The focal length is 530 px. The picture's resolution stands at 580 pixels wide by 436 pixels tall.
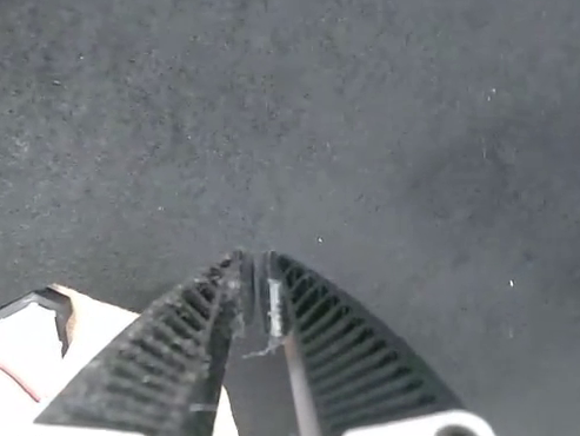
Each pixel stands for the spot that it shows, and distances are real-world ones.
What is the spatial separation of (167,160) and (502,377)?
171 mm

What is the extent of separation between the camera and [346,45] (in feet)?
0.57

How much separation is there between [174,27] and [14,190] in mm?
81

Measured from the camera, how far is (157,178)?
0.624 feet

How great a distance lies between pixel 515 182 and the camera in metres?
0.20

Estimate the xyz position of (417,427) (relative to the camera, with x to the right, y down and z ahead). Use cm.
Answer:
(1.9, 3.1, 7.9)

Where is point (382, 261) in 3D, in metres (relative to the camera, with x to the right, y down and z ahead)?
(0.036, 0.017, 0.207)

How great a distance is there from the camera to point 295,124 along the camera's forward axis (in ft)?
0.60

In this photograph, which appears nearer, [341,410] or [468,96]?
[341,410]

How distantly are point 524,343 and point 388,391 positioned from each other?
0.537 feet

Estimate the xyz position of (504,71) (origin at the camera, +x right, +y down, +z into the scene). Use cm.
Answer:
(7.3, -5.0, 17.8)

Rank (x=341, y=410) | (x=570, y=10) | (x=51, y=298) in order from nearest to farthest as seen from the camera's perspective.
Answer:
(x=341, y=410) → (x=570, y=10) → (x=51, y=298)

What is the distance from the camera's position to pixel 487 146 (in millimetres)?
189

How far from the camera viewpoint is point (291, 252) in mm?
204

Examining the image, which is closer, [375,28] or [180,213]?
[375,28]

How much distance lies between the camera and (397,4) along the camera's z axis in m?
0.17

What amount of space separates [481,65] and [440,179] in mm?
42

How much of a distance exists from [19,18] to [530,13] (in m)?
0.16

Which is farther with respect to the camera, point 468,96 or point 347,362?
point 468,96

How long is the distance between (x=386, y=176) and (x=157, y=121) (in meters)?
0.08

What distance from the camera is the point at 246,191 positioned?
0.19m

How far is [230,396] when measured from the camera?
9.20 inches

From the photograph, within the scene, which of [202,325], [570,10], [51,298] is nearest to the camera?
[202,325]
